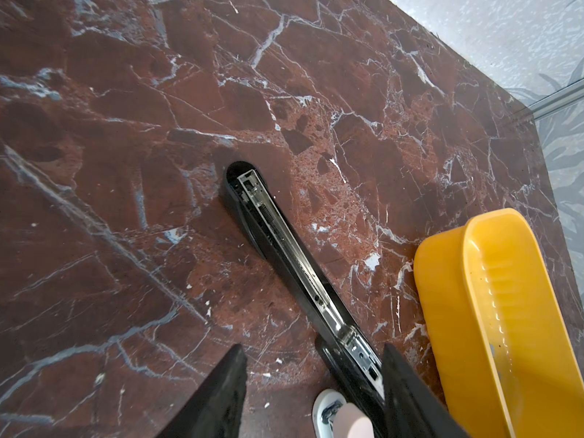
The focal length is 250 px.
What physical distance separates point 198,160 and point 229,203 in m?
0.04

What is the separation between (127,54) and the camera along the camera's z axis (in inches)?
7.18

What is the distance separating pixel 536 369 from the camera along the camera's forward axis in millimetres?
270

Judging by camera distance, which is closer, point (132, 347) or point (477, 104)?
point (132, 347)

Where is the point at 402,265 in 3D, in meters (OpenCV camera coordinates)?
(0.118, 0.046, 0.253)

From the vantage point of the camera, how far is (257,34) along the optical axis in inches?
9.28

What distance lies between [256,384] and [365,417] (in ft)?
0.24

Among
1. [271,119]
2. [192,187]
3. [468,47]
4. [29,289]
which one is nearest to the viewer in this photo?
[29,289]

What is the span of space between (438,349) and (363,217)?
14.3cm

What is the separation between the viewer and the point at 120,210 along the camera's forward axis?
16.1cm

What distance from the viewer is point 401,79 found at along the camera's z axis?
328 mm

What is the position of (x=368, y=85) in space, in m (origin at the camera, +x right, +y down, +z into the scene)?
(0.095, -0.152, 0.293)

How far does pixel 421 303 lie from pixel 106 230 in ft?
0.89

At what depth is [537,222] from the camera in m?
0.43

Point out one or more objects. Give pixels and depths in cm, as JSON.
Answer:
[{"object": "stapler", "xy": [293, 257], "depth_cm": 17.4}]

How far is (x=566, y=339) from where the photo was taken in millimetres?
247

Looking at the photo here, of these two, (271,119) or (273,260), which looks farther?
(271,119)

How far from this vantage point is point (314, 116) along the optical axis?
0.24 metres
